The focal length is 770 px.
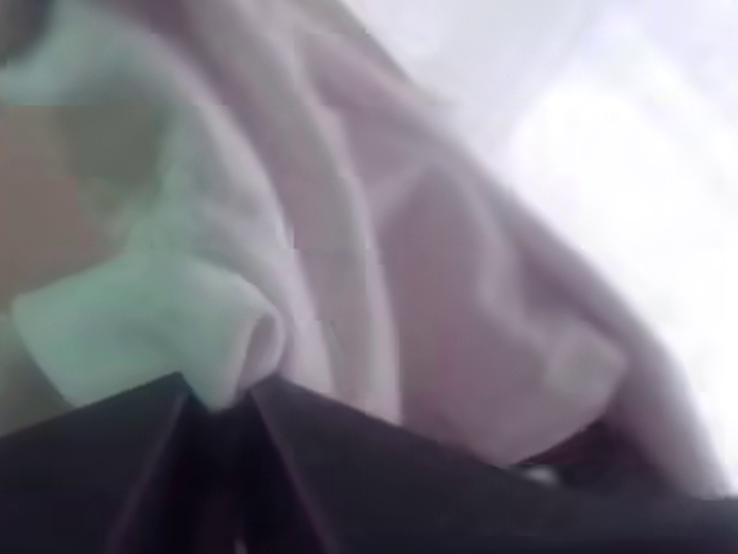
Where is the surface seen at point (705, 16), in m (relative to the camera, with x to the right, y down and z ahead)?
(0.252, -0.178, 0.501)

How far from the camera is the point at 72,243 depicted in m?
0.262

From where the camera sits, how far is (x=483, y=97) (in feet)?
2.148

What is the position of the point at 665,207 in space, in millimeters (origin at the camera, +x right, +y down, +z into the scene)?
(225, -47, 551)

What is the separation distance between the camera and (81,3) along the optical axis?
0.400 ft

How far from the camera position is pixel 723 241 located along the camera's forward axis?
521 mm

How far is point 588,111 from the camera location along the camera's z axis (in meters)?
0.594

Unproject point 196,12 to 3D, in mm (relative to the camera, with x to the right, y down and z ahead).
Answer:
(-30, -47, 129)

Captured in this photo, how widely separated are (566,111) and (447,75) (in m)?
0.120

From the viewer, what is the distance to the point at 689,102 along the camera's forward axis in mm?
531

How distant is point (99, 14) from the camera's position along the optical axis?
0.404ft

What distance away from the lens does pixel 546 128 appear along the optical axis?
0.620 metres

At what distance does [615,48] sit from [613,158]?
0.085m

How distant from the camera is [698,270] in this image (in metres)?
0.531
